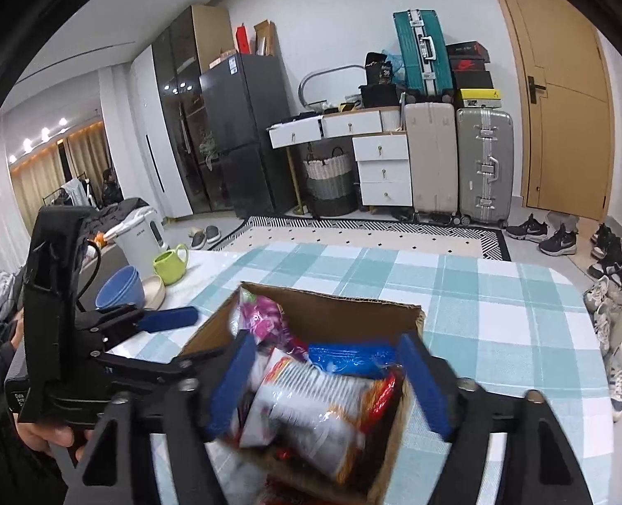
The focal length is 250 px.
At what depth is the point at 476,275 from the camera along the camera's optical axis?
0.376 meters

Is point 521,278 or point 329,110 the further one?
point 329,110

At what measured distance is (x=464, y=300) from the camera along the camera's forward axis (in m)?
0.336

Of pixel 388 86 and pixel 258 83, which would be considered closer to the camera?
pixel 388 86

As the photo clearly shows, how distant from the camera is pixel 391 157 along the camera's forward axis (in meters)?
1.551

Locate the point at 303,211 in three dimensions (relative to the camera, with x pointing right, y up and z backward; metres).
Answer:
(-0.066, 0.366, -2.268)

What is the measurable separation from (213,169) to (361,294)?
8.264 feet

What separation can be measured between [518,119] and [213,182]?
2.964 metres

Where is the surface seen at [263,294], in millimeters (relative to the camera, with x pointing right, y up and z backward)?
(-56, -48, -289)

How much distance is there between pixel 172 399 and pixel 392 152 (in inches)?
68.08

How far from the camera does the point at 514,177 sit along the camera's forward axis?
5.002 feet

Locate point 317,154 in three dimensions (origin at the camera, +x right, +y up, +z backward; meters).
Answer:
(0.045, 0.827, -2.018)

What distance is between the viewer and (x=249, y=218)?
7.807 feet

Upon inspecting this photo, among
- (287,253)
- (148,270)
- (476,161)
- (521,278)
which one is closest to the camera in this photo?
(521,278)

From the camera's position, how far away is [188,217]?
10.558 feet

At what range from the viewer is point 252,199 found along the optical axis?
7.396ft

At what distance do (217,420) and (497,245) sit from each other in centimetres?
166.3

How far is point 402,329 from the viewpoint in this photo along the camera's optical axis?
0.732 feet

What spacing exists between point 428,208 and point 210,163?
84.49 inches

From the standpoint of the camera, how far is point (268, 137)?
1935mm

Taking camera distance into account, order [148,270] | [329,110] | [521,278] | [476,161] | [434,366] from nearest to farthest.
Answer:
[434,366] → [521,278] → [148,270] → [476,161] → [329,110]

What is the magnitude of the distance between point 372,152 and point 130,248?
1511 millimetres

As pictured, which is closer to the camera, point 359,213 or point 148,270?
point 148,270
